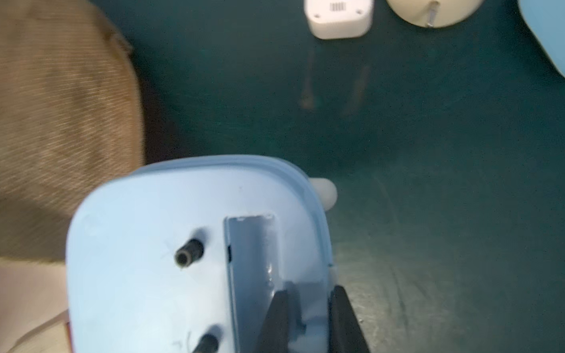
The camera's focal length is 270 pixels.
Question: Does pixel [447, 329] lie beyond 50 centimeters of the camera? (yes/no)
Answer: no

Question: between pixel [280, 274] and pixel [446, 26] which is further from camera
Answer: pixel [446, 26]

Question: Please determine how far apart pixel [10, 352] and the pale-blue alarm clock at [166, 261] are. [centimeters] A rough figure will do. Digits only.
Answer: 27

